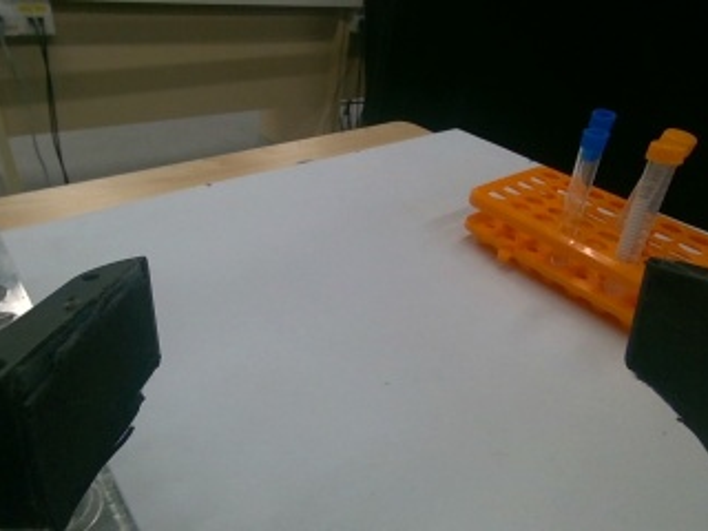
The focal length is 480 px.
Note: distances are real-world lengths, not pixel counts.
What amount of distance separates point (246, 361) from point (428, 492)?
0.126 metres

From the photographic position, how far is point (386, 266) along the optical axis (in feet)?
1.289

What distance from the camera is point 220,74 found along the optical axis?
161.5 centimetres

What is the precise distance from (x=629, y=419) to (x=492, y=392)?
8.2cm

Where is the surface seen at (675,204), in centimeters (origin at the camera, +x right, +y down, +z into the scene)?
(67.6, -12.8, 102.3)

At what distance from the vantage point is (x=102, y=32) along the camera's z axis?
4.372 ft

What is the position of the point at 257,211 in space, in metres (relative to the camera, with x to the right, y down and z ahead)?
(-0.089, -0.050, 0.441)

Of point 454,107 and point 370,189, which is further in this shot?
point 454,107

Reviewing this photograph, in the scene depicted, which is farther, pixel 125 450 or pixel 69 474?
pixel 125 450

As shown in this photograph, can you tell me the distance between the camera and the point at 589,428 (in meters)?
0.282

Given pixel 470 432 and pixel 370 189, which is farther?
pixel 370 189

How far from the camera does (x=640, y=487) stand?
25.3cm

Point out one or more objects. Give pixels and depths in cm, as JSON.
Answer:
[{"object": "blue-capped tubes", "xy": [594, 144], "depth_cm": 33.1}]

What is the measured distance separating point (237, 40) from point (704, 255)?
157.0cm

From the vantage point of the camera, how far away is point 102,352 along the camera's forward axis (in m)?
0.070

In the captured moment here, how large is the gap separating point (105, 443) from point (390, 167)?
516mm

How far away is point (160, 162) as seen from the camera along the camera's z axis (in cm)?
201.6

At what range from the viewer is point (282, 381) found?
28.0cm
